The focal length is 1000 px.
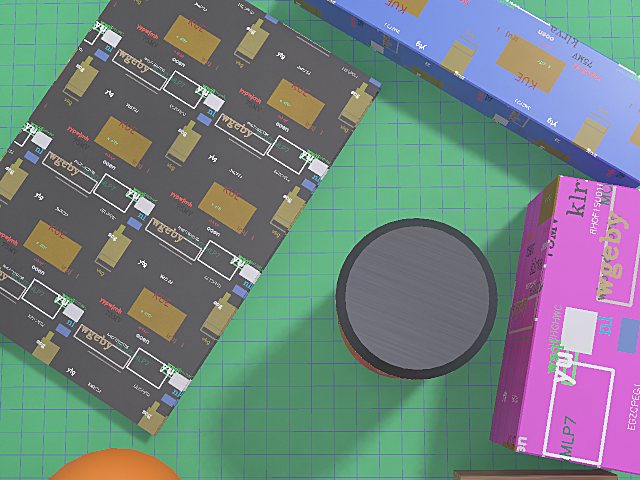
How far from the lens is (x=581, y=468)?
51.3 centimetres

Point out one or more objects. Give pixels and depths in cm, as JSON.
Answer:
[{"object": "can", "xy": [415, 299], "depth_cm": 40.4}]

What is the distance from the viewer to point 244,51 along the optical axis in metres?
0.537

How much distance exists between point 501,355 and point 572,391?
8.3 centimetres

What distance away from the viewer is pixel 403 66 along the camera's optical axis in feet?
1.774

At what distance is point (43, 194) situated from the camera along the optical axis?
0.529 meters

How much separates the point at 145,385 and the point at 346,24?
0.216 metres

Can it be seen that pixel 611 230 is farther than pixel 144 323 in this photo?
No

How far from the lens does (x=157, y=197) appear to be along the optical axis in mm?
527

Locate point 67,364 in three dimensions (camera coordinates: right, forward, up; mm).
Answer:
(-130, 517, -64)

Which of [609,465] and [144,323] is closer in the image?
[609,465]

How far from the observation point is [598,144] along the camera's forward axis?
499 mm

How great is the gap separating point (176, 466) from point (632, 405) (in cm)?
23.0

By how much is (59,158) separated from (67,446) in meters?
0.151

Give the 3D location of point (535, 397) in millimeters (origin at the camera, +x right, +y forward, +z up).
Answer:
(95, 440, -69)

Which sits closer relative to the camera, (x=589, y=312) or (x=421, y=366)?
(x=421, y=366)

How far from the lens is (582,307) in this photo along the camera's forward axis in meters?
0.444

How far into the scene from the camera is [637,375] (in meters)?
0.440
